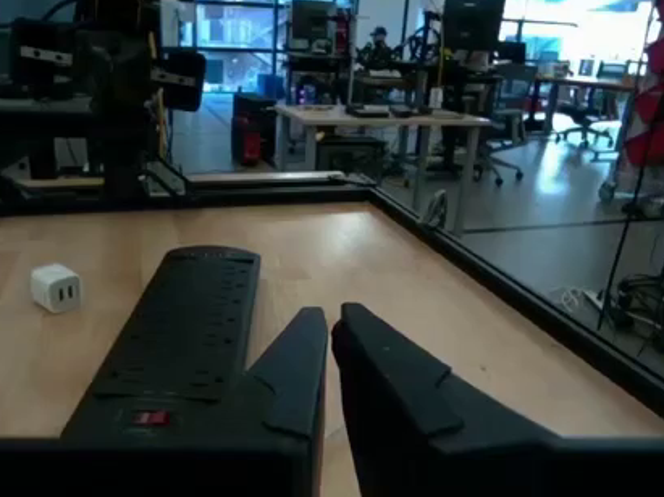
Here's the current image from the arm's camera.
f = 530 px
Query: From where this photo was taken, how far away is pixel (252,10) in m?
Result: Somewhere near 5.00 meters.
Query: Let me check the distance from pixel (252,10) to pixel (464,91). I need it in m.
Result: Roughly 2.21 meters in a straight line.
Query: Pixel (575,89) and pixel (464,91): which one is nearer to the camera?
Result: pixel (464,91)
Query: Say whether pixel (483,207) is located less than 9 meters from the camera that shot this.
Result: yes
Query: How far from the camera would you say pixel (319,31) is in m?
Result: 4.64 meters.
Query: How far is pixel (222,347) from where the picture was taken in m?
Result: Maybe 0.36 meters.
